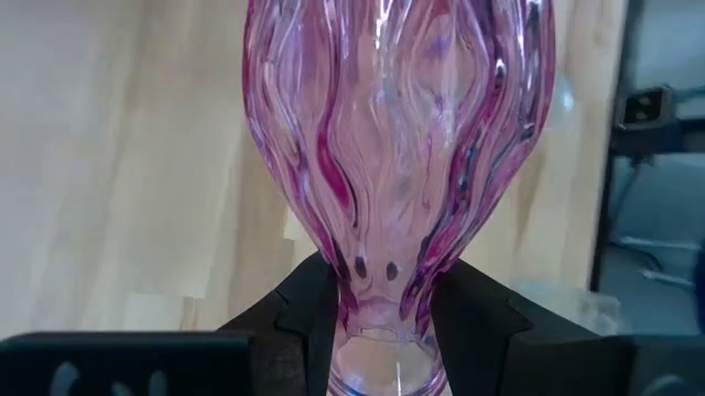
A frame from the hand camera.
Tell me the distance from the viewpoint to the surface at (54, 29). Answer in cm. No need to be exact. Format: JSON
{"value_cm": 20}

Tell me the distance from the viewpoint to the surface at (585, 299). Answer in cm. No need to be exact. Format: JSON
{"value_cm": 31}

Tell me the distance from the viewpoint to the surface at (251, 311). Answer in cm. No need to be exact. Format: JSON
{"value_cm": 7}

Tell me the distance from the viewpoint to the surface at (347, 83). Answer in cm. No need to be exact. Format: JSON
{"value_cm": 7}

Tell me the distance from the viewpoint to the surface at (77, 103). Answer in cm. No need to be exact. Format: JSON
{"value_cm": 21}

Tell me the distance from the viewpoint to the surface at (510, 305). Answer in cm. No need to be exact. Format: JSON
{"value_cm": 7}

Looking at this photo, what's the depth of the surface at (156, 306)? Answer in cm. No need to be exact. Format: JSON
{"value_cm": 22}

